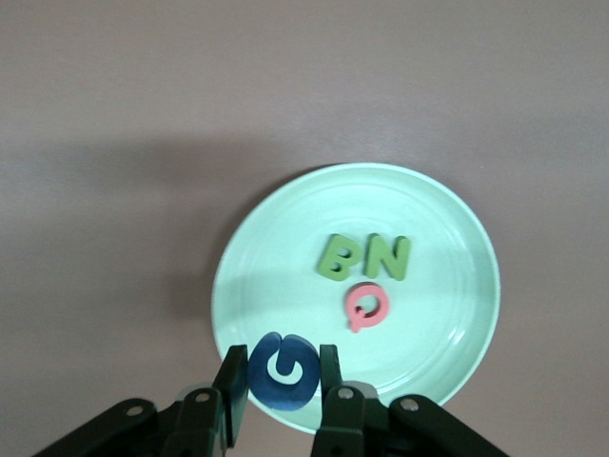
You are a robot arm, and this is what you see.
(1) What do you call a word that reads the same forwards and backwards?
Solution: A palindrome
(2) How much farther away does the surface at (459, 412) sit than the mint green plate at (447, 238) in centimetres?
Solution: 4.0 centimetres
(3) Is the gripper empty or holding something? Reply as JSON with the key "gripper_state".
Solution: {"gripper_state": "holding something"}
(4) Is the surface at (123, 228) less than 20 centimetres out from the lens?
Solution: no
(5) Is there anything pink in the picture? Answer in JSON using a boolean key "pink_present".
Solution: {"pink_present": true}
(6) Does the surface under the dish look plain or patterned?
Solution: Plain, with no pattern
